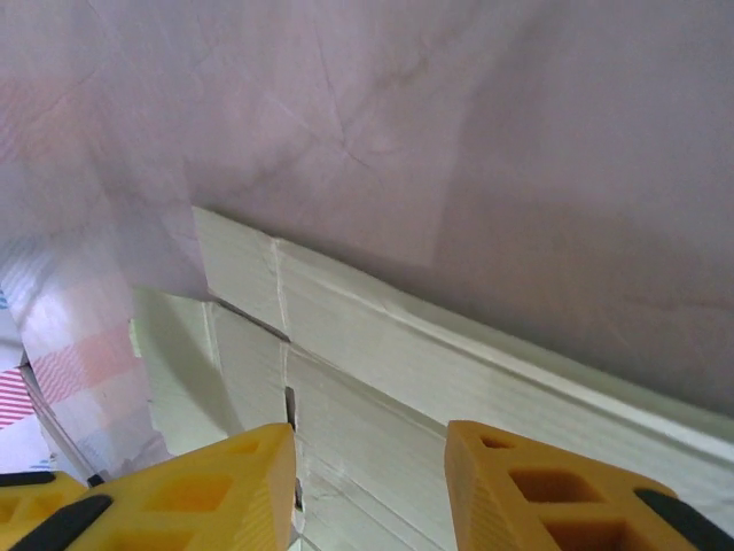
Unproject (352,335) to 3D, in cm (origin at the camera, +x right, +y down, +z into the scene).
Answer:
(-0.3, 1.7, 12.8)

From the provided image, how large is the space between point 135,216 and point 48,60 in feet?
0.271

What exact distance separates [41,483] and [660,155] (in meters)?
0.209

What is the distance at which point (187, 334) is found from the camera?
20.1 centimetres

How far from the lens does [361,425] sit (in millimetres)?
139

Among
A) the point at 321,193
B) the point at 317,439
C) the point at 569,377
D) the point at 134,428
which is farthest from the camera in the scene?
the point at 134,428

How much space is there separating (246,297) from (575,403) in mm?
110

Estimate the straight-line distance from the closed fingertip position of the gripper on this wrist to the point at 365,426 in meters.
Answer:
0.047

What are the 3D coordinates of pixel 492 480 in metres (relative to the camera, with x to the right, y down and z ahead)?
(0.019, 0.030, 0.066)

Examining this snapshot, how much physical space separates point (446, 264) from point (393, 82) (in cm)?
4.0

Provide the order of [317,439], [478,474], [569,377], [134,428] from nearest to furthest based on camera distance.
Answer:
1. [478,474]
2. [569,377]
3. [317,439]
4. [134,428]

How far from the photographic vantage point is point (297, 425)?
0.165m

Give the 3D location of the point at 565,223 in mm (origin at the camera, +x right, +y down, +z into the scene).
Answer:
(36, -10, 80)

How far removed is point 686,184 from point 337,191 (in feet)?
0.236

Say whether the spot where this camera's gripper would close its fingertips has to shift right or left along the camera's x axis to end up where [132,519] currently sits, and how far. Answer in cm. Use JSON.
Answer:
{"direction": "left", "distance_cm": 3.2}

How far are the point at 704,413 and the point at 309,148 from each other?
0.324 feet

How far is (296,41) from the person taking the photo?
0.106 m

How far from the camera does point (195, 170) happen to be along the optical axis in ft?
0.501

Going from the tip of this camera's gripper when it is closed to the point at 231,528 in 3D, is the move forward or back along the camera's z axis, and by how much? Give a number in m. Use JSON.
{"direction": "back", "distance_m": 0.036}

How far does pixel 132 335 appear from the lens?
0.786ft

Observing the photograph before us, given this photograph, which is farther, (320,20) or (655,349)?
(320,20)

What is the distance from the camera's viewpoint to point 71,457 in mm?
545

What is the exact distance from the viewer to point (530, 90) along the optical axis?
0.251 feet

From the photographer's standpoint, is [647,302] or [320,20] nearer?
[647,302]

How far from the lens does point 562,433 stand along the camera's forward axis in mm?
95

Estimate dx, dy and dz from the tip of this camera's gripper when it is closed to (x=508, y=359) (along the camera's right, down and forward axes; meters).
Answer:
(0.030, -0.017, 0.004)

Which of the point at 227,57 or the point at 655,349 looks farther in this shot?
the point at 227,57
